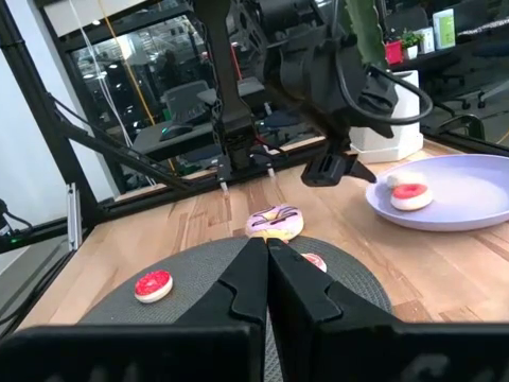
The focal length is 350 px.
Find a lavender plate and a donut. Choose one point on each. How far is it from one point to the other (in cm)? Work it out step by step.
Lavender plate: pixel (486, 186), depth ≈ 44.6 cm
Donut: pixel (276, 223), depth ≈ 47.1 cm
Gap in the image plane ≈ 27.6 cm
Depth gap = 47.1 - 44.6 = 2.5 cm
Total distance = sqrt(gap in the image plane^2 + depth gap^2) = sqrt(27.6^2 + 2.5^2) = 27.7 cm
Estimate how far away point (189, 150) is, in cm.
115.1
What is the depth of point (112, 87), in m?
3.484
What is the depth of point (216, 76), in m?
0.641
